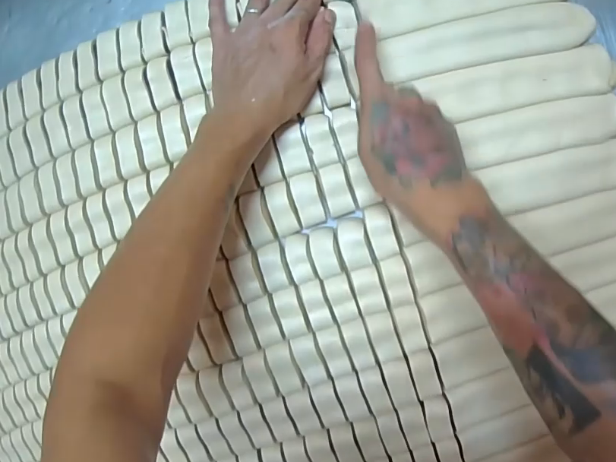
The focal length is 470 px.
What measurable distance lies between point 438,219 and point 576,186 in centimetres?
20.5

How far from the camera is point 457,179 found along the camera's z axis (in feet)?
1.089

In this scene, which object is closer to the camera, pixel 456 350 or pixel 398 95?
pixel 398 95

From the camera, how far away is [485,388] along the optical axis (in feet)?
1.479

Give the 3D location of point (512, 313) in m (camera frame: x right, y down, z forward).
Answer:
(0.135, 0.054, 0.285)

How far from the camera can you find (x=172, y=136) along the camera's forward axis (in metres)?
0.434

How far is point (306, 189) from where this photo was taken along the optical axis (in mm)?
438

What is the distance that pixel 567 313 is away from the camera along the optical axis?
10.65 inches

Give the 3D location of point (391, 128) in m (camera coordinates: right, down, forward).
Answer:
(0.062, -0.081, 0.359)

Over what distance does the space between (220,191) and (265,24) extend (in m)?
0.160

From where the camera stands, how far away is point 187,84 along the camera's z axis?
432 mm

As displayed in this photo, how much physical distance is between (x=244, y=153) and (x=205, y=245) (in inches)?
3.20

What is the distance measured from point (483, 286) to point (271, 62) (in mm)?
252

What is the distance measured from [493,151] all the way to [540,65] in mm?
106

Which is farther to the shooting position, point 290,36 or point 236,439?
point 236,439

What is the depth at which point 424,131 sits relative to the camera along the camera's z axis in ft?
1.158

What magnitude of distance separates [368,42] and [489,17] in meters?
0.135

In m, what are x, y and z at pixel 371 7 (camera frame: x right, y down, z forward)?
(0.049, -0.221, 0.423)

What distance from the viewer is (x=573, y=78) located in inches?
16.19

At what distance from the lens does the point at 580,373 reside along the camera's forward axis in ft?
0.814
